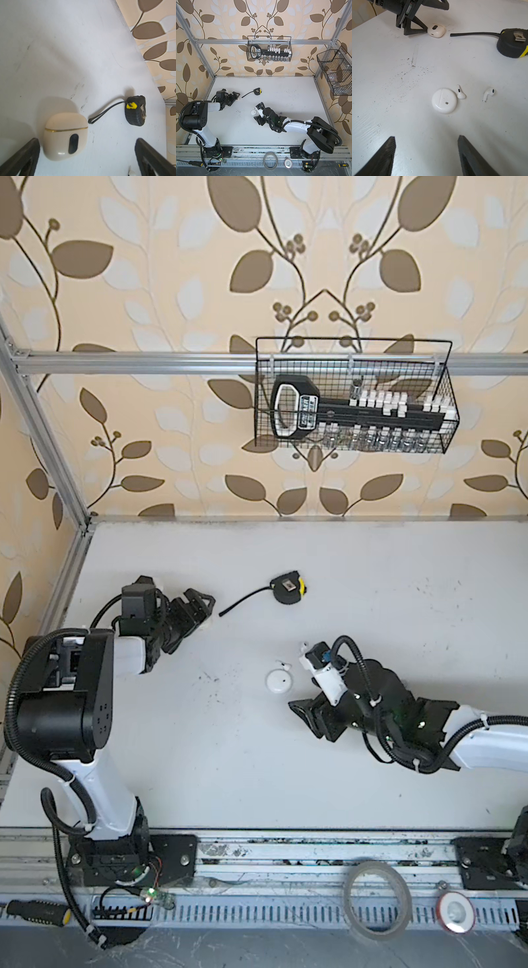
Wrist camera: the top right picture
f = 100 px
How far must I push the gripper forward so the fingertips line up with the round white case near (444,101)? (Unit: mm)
96 mm
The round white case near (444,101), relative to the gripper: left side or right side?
right
